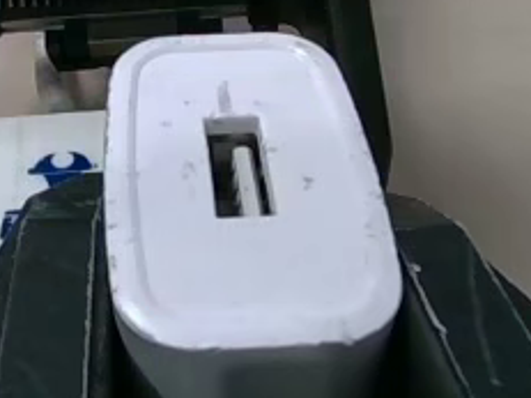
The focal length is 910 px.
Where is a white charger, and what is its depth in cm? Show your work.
Location: (254, 261)
Opposite edges: (119, 326), (399, 303)
Size in pixels = sqrt((399 - 119)^2 + (326 - 303)^2) = 281 px
Real size: about 2.1 cm
Distance = focal length * real size / size in pixels = 910 * 2.1 / 281 = 6.8 cm
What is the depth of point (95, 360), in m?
0.065
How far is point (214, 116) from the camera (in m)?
0.084
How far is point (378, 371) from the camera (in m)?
0.072
